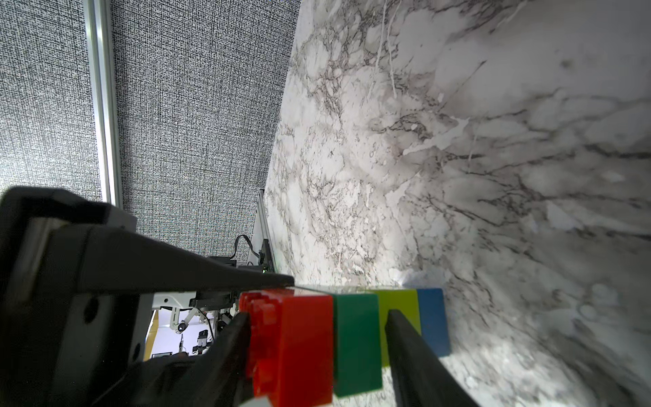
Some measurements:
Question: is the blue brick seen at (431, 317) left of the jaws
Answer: no

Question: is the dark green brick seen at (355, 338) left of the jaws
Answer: no

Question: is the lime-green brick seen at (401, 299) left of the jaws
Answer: no

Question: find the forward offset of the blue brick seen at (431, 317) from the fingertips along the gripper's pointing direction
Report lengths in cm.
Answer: 1.9 cm

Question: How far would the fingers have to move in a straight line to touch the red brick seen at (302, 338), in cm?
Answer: 1.9 cm

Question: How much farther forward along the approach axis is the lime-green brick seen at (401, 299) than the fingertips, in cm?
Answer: 1.9 cm

